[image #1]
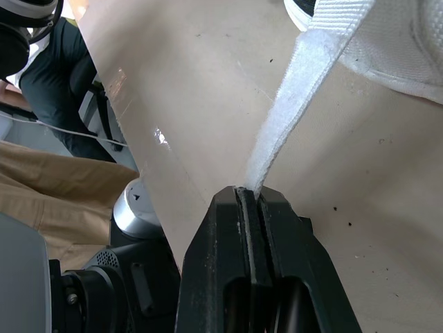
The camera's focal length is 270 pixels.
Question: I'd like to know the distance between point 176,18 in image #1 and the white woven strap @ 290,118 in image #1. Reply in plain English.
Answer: In the real scene, point 176,18 in image #1 and the white woven strap @ 290,118 in image #1 are separated by 17.8 cm, point to point.

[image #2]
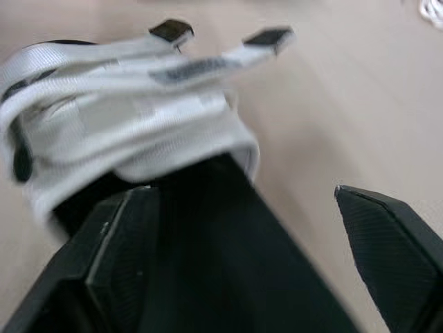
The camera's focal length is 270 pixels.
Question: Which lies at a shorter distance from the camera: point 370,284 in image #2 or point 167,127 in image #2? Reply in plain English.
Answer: In the comparison between point 370,284 in image #2 and point 167,127 in image #2, the closer to the camera is point 370,284 in image #2.

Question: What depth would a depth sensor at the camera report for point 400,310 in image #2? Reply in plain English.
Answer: The depth at point 400,310 in image #2 is 6.6 cm.

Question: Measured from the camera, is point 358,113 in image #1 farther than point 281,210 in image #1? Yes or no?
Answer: yes

